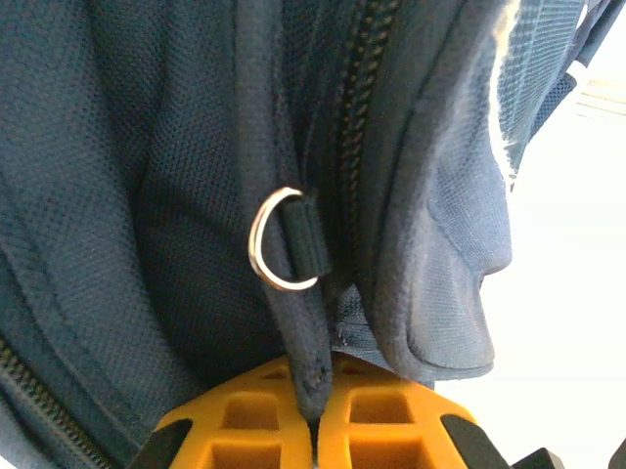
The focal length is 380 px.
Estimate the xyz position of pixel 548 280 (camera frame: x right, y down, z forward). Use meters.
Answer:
(0.437, 0.085, 0.696)

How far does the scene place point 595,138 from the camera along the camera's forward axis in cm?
71.8

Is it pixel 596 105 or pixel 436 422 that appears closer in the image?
pixel 436 422

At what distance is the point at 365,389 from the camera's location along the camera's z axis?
0.237 feet

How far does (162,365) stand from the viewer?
74 millimetres

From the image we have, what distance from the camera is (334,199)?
68mm

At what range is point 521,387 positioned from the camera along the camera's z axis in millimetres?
673

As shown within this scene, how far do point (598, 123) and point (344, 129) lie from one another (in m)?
0.877

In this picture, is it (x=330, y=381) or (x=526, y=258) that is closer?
(x=330, y=381)

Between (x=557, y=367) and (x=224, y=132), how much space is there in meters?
0.782

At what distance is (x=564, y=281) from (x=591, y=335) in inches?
3.82

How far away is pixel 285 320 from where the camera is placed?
63mm

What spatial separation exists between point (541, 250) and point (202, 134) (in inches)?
31.22

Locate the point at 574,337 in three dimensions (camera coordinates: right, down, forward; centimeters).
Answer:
(45.9, 17.8, 65.7)

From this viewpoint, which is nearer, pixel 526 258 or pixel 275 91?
pixel 275 91

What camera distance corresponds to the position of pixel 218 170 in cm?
6.6

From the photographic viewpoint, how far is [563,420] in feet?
2.082
